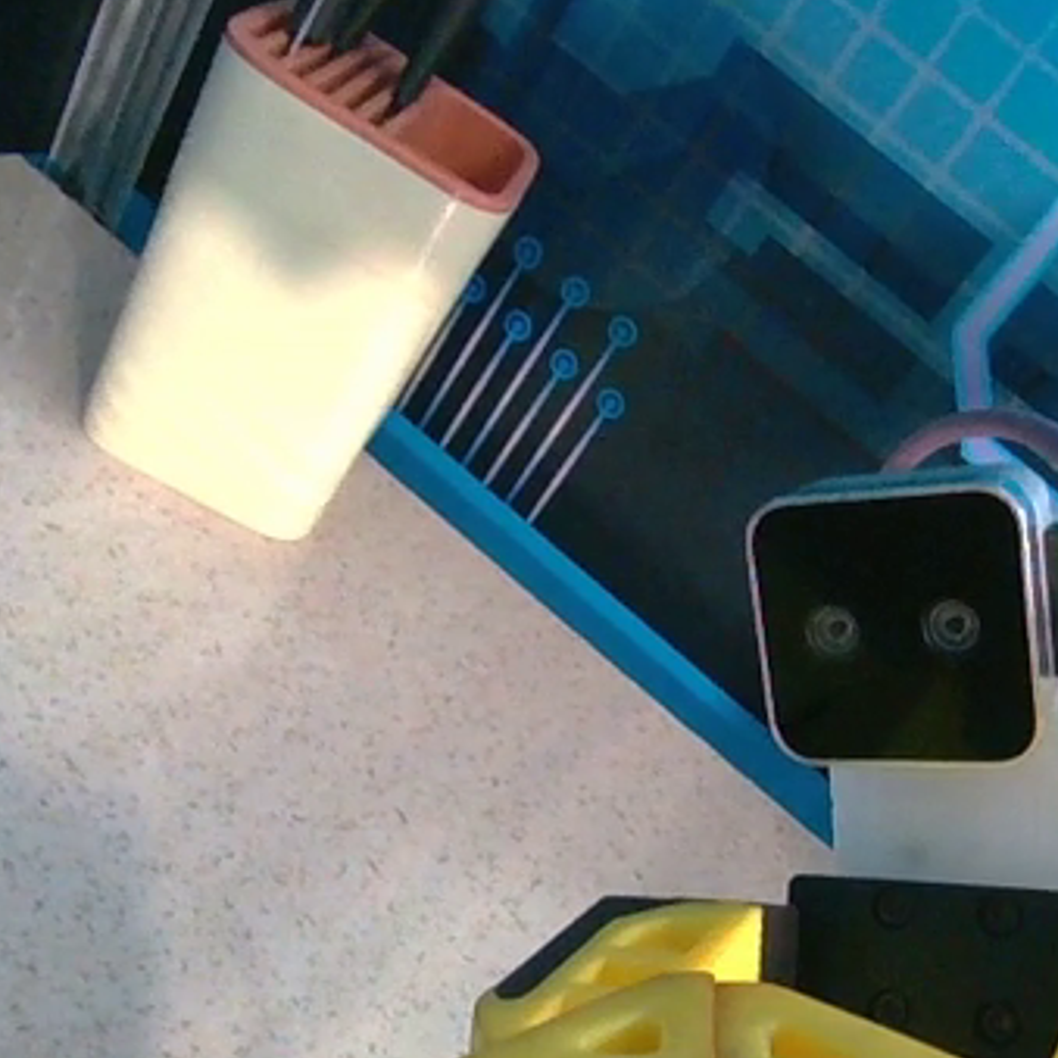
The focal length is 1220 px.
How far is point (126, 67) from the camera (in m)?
0.713
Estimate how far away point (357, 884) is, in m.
0.468
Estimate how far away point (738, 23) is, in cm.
63.1
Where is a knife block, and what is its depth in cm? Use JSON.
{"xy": [319, 238], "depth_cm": 50.3}
